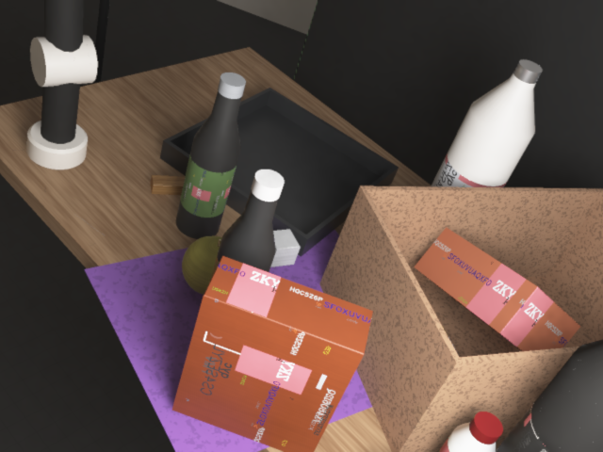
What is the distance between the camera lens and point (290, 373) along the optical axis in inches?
28.23

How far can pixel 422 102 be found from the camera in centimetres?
142.9

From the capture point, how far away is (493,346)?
99.8 centimetres

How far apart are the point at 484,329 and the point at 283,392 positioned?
0.387 metres

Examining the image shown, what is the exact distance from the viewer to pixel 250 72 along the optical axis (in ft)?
4.479

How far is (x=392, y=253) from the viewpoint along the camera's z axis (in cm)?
82.7

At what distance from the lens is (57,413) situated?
158.5 cm

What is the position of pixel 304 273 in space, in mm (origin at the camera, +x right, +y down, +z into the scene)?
(4, 64, 1007)

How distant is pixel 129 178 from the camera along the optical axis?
3.462 ft

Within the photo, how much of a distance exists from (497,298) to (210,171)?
0.373 meters

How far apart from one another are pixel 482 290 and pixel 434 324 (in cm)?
15.9

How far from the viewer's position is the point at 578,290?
3.563ft

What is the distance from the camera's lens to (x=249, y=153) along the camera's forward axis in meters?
1.170

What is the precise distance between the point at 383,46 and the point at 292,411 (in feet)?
2.921

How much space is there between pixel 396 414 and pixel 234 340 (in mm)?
225

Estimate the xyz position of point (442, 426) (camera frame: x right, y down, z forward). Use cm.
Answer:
(15.0, 21.3, 80.5)

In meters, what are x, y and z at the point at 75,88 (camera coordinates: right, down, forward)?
(-0.293, -0.178, 0.971)
